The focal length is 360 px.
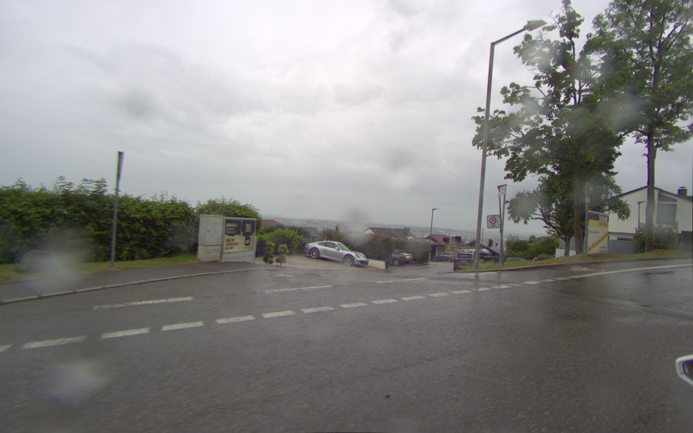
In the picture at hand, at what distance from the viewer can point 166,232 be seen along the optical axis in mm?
12670

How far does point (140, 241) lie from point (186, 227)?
1531mm

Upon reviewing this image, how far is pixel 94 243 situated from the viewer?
1108cm

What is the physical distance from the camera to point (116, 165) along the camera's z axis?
359 inches

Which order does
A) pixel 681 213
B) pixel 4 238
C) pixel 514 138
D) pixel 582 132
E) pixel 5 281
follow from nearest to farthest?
1. pixel 5 281
2. pixel 4 238
3. pixel 582 132
4. pixel 514 138
5. pixel 681 213

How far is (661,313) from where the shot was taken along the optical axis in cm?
605

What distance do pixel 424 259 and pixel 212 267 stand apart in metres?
33.0

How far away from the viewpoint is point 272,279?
8.57 m

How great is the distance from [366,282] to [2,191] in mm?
10734

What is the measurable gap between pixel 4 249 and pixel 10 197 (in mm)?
1411

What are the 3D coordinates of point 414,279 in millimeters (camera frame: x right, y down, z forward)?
(1576, 1403, 8540)

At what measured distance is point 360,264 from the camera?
74.8 ft

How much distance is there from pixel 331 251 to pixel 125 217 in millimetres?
13132

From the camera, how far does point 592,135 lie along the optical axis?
53.7 ft

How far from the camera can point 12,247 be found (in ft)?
32.9

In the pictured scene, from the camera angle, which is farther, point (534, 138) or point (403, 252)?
point (403, 252)

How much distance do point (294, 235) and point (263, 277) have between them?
15.6 meters

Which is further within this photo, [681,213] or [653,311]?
[681,213]

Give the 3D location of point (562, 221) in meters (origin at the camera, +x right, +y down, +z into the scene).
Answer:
(19.06, 0.19, 31.73)

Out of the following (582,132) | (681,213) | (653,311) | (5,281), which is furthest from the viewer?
(681,213)

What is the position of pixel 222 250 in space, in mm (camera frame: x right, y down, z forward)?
(-4470, 1047, 12511)

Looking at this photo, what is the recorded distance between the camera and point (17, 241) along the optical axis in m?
10.2

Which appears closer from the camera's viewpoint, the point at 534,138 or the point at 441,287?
the point at 441,287
